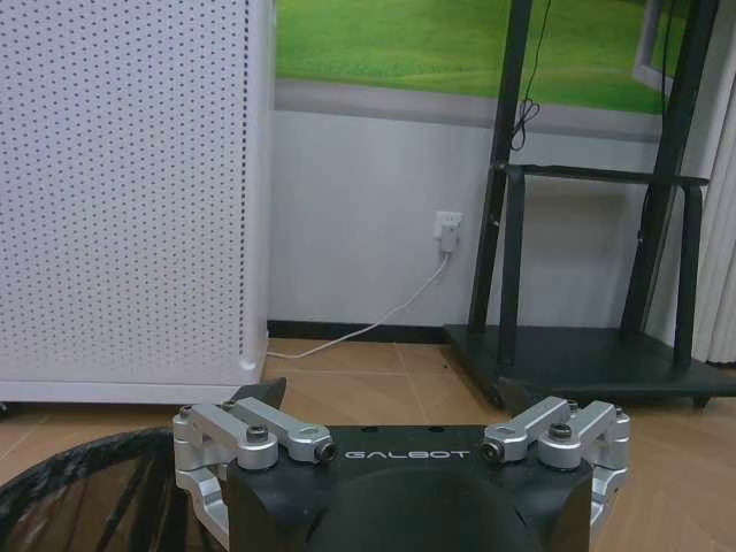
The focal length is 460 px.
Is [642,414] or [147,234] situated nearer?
[147,234]

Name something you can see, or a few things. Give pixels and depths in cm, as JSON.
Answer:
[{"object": "wall socket", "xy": [446, 230], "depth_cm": 138.8}]

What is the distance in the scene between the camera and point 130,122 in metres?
0.769

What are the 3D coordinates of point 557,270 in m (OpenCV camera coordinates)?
(0.609, -0.039, 1.478)

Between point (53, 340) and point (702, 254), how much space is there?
168.6cm

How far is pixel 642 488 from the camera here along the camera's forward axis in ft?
2.807

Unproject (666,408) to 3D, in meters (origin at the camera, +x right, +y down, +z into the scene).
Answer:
(0.768, 0.328, 1.168)

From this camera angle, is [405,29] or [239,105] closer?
[239,105]

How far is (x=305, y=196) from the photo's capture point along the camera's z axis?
1339 millimetres

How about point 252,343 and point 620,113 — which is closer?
point 252,343

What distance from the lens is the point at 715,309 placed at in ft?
4.602

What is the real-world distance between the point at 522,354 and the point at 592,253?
49.5cm

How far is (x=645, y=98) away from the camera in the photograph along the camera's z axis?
1369 mm

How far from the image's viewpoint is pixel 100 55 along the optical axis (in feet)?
2.433

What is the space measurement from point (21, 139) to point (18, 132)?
0.011 m

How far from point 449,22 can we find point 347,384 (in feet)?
3.403

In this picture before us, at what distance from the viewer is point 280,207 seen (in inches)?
52.29

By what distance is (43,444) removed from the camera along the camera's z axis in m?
0.833
